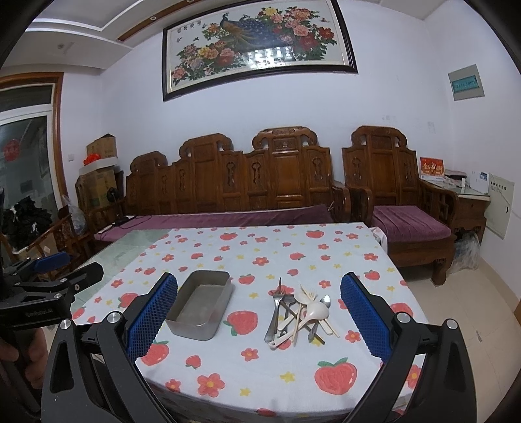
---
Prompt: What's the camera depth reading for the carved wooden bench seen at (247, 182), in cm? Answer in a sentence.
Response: The camera is separated from the carved wooden bench seen at (247, 182) by 160 centimeters.

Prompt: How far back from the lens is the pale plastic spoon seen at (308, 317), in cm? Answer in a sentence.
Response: The camera is separated from the pale plastic spoon seen at (308, 317) by 39 centimeters.

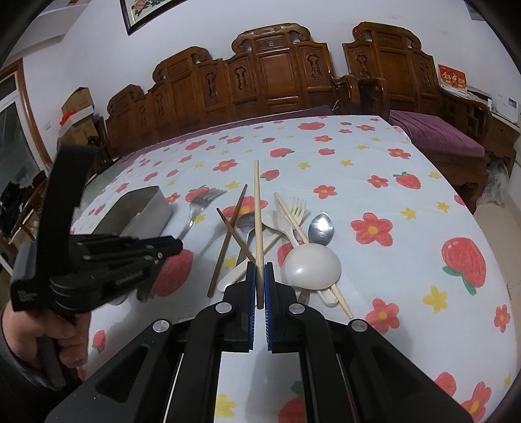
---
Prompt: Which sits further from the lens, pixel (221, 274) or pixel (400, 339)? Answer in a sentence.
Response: Of pixel (400, 339) and pixel (221, 274), the one sitting further away is pixel (221, 274).

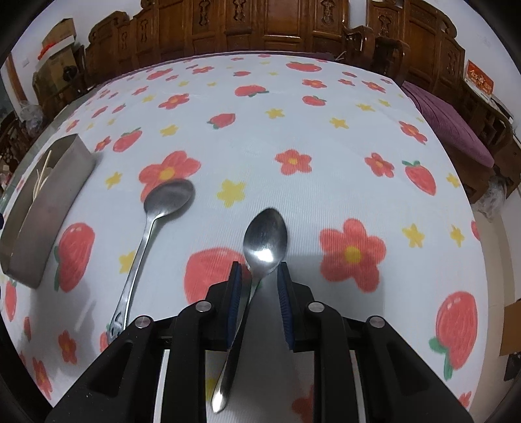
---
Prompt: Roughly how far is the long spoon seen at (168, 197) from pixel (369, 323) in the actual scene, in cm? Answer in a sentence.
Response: Measured in 3D, the distance from the long spoon seen at (168, 197) to pixel (369, 323) is 16 centimeters.

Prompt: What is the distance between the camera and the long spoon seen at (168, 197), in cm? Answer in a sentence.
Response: The photo places the long spoon seen at (168, 197) at a depth of 15 centimeters.

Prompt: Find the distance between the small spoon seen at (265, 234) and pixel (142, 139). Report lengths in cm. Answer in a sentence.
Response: The estimated distance from pixel (142, 139) to the small spoon seen at (265, 234) is 21 centimeters.

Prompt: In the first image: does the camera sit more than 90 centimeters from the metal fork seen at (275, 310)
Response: nope

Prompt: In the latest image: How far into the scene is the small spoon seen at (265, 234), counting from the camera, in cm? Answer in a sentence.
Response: In camera coordinates, the small spoon seen at (265, 234) has a depth of 13 centimeters.

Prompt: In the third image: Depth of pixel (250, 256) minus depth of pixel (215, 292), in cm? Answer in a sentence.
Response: The camera's distance to pixel (250, 256) is greater than its distance to pixel (215, 292) by 4 centimeters.

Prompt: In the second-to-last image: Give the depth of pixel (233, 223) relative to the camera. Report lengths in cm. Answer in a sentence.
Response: The distance from the camera to pixel (233, 223) is 28 centimeters.

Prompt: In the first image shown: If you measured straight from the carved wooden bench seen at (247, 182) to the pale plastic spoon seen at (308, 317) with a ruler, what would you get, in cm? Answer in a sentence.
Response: In the real scene, the carved wooden bench seen at (247, 182) and the pale plastic spoon seen at (308, 317) are separated by 133 centimeters, point to point.

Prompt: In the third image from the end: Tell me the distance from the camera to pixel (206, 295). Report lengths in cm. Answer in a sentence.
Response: Relative to the camera, pixel (206, 295) sits at a depth of 52 centimeters.

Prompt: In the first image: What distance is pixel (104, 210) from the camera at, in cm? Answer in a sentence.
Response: The photo places pixel (104, 210) at a depth of 159 centimeters.

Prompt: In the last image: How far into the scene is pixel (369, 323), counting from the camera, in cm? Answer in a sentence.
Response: The photo places pixel (369, 323) at a depth of 6 centimeters.

